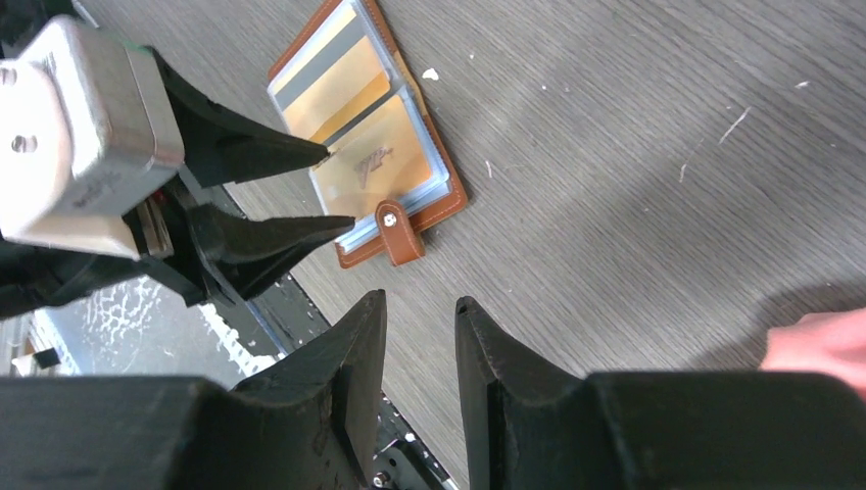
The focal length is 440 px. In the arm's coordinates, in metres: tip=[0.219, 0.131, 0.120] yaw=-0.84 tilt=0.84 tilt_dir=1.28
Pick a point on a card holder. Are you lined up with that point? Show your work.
Card holder: at (344, 91)
Going straight down, the gripper lands at: (523, 250)
Offset right in the picture ≈ -0.113 m
Offset up in the picture ≈ 0.092 m
Picture right, in the arm's axes = (cos(yaw), sin(yaw)) = (cos(-0.84), sin(-0.84)) = (0.667, -0.745)
Picture up, in the arm's axes = (-sin(yaw), cos(yaw)) = (0.745, 0.667)
Move = offset right * picture right + offset up * picture up = -0.113 * (0.667, -0.745) + 0.092 * (0.745, 0.667) = (-0.007, 0.146) m
Goal = tip + move = (0.219, 0.131) + (-0.007, 0.146) = (0.212, 0.277) m
Distance to move = sqrt((-0.007)^2 + 0.146^2) = 0.146 m
Lined up (within 0.02 m)? 0.146 >= 0.02, so no
